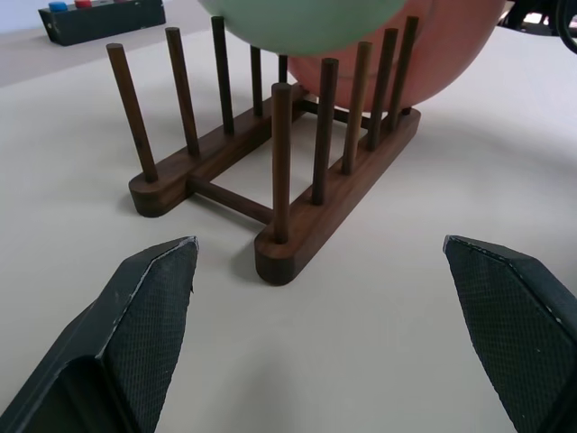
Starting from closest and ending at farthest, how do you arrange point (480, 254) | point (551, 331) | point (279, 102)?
1. point (551, 331)
2. point (480, 254)
3. point (279, 102)

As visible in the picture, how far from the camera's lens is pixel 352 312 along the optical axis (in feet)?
0.554

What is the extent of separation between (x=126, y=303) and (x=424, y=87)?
25.9 cm

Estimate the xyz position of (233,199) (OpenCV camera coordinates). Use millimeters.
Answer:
(-32, -11, 215)

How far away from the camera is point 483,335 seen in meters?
0.084

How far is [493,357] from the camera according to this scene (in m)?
0.080

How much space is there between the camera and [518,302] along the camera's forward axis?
0.230 feet

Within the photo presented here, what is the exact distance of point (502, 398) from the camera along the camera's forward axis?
0.251ft

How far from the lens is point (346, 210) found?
0.718ft

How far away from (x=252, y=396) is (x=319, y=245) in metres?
0.088

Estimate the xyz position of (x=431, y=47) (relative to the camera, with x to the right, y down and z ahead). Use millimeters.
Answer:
(96, -115, 235)

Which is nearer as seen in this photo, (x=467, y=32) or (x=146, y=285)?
(x=146, y=285)

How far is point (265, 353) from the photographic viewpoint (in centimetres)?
15.2

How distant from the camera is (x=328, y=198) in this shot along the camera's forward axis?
0.207 meters

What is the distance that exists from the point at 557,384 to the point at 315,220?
139 mm

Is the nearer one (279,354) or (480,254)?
(480,254)

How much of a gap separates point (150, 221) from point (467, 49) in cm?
23.5
